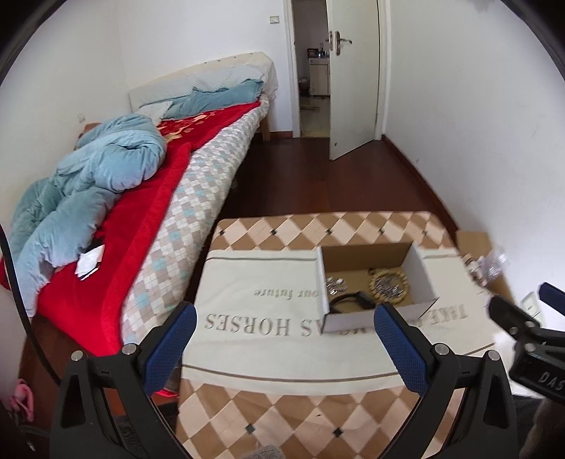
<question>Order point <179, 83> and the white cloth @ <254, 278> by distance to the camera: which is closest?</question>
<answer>The white cloth @ <254, 278>.</answer>
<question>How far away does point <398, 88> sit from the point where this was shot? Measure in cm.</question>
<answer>138.1 centimeters.</answer>
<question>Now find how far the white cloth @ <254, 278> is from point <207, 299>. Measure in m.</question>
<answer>0.098 meters.</answer>
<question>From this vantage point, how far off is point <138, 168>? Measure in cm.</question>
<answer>53.6 centimeters.</answer>
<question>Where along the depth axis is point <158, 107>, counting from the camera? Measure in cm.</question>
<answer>153.6 centimeters.</answer>
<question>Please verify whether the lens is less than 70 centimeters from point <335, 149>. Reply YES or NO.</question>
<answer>NO.</answer>
